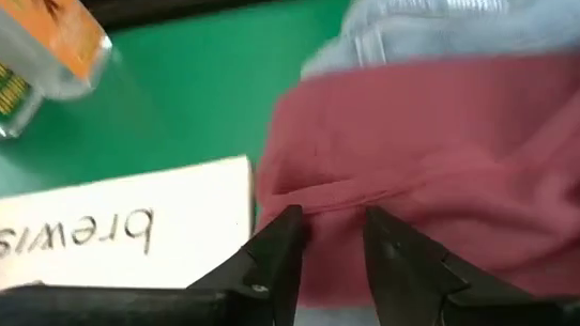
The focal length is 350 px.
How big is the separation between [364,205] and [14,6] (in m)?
0.282

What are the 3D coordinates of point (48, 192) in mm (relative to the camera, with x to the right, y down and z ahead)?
(-179, 22, 255)

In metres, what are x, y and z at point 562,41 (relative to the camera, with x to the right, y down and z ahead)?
(0.123, -0.055, 0.154)

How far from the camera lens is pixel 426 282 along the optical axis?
63mm

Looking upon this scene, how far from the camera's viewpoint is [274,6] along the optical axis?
30.8 centimetres

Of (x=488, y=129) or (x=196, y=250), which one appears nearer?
(x=488, y=129)

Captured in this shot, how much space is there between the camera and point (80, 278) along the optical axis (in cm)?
21.2

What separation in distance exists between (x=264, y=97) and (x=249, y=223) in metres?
0.098

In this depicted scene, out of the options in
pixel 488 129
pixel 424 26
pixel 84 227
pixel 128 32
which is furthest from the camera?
pixel 128 32

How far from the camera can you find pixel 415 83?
0.141 m

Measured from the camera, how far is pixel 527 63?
0.433 feet

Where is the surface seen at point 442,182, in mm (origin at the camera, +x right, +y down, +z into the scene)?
(52, 7, 117)

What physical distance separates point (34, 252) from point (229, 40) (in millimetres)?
216

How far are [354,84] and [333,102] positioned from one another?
12mm

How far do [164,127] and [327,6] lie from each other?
16.8 centimetres

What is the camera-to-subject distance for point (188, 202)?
0.223 meters

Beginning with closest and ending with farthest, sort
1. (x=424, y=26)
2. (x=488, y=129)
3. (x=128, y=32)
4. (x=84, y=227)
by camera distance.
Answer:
(x=488, y=129)
(x=424, y=26)
(x=84, y=227)
(x=128, y=32)

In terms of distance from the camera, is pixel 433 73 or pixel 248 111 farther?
pixel 248 111

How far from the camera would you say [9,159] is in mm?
287

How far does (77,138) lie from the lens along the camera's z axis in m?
0.280

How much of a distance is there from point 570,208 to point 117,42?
0.371m

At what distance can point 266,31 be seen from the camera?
0.963 ft
